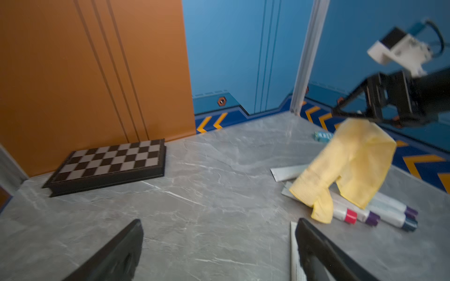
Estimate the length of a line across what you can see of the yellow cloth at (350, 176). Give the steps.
Real span ~ 14.5 cm
Endpoints: (320, 152), (373, 195)
Span in pixels = sqrt((373 - 320)**2 + (195 - 152)**2) = 68 px
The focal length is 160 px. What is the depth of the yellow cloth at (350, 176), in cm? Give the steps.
Distance from the camera = focal length * real span / span in pixels = 160 * 14.5 / 68 = 34.1 cm
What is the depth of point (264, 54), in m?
0.707
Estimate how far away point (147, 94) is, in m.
0.574
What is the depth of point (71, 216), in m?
0.399
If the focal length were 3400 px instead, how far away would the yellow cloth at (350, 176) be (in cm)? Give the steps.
Distance from the camera = focal length * real span / span in pixels = 3400 * 14.5 / 68 = 725.0 cm
